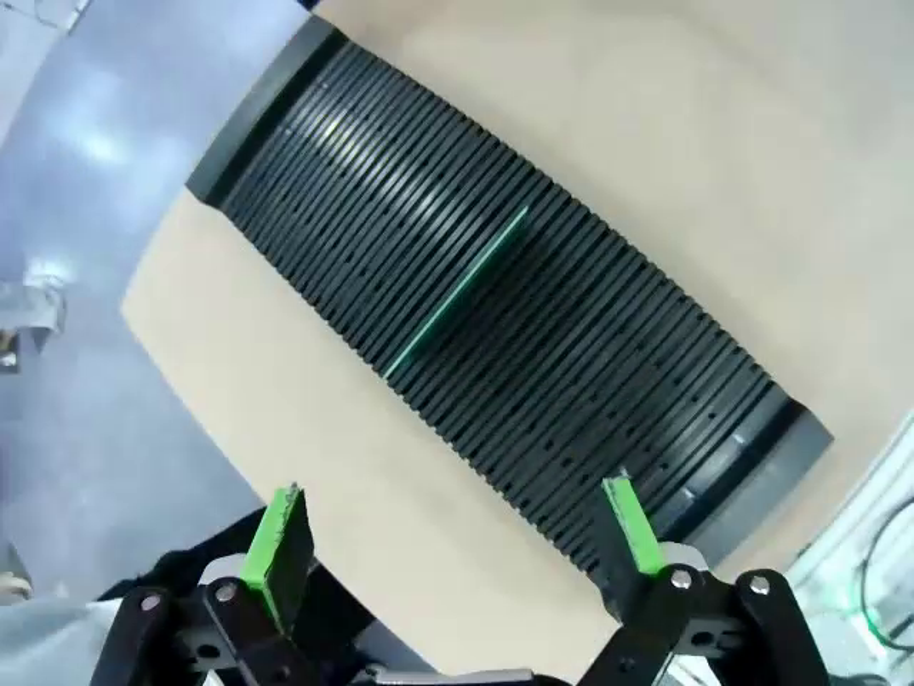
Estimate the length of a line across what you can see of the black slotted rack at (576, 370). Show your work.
Actual span ≈ 17.5 cm
Edge pixels: (409, 403), (588, 211)
Span in pixels = √((588 - 409)² + (403 - 211)²) = 262 px
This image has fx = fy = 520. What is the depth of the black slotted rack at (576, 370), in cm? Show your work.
Depth = focal length × actual span / span in pixels = 520 × 17.5 / 262 = 34.7 cm
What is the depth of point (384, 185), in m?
0.352
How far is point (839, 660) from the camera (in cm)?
32.4
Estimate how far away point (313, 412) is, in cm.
38.9
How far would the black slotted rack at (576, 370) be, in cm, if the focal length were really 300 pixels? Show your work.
Depth = focal length × actual span / span in pixels = 300 × 17.5 / 262 = 20.0 cm
